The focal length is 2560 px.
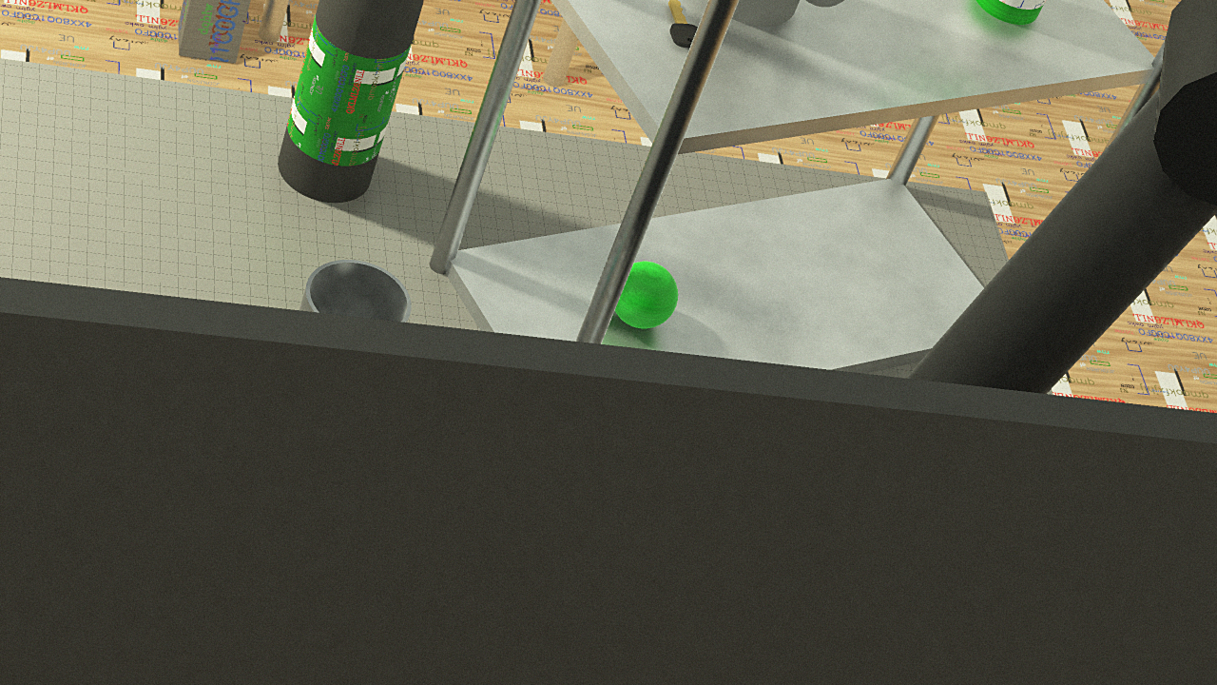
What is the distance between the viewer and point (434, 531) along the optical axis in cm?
116.1

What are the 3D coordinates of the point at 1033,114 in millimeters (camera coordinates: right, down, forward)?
(606, -325, 3653)

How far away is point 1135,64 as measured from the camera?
193.7cm

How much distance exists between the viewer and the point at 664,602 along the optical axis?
48.06 inches

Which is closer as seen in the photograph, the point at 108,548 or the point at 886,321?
the point at 108,548

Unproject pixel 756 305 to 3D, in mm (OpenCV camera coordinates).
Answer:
(119, -30, 2067)

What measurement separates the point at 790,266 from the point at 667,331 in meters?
0.15

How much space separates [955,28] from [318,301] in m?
0.51

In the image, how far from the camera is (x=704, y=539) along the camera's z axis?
1.19m

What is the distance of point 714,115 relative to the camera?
174.5 cm

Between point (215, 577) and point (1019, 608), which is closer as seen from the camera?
point (215, 577)

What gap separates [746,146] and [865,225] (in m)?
1.24

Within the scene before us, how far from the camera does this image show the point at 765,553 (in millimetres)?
1203

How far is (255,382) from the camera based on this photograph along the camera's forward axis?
107.7 centimetres

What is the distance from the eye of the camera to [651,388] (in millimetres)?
1110

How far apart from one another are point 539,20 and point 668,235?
56.37 inches

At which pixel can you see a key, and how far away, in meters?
(681, 26), 1.800 meters

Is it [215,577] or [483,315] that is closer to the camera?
[215,577]
